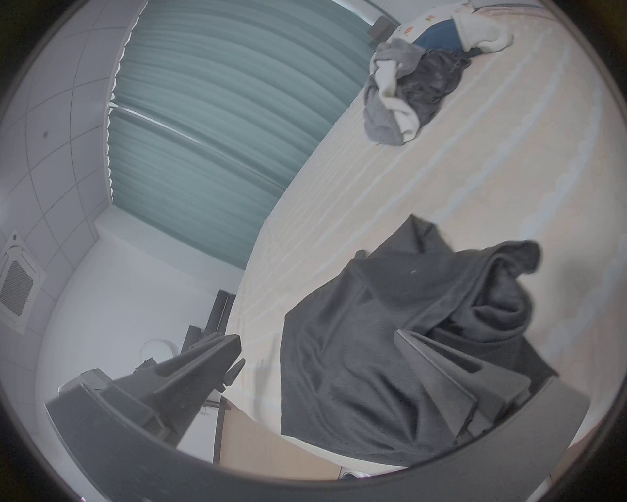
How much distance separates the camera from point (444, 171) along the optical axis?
0.16 metres

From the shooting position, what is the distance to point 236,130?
1261mm

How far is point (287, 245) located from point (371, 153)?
37.8cm

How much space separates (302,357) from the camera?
208 mm

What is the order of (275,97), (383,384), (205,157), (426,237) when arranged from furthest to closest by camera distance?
1. (205,157)
2. (275,97)
3. (426,237)
4. (383,384)

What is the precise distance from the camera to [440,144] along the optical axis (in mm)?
179

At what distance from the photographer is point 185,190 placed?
5.418 ft

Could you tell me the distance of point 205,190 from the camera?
5.498ft

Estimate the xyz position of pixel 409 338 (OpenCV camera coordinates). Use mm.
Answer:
(50, 45, 74)

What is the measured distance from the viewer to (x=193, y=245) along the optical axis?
2277mm

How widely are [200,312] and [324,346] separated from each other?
8.347 feet

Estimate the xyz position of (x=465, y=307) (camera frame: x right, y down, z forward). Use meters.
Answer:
(0.111, 0.041, 0.093)

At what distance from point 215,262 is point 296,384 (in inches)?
105.47

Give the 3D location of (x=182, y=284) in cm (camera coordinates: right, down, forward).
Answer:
(-188.4, 47.0, 204.0)

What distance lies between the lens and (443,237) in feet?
0.47

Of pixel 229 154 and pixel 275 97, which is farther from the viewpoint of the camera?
pixel 229 154

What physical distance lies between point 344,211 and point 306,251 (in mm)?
138

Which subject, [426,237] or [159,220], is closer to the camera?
[426,237]

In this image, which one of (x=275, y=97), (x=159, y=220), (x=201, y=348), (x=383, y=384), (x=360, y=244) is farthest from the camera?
(x=159, y=220)

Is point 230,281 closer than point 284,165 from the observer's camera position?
No

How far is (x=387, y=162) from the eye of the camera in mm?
276

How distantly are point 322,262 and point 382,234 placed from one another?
13.7cm

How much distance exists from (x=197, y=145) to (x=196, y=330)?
213.2 centimetres
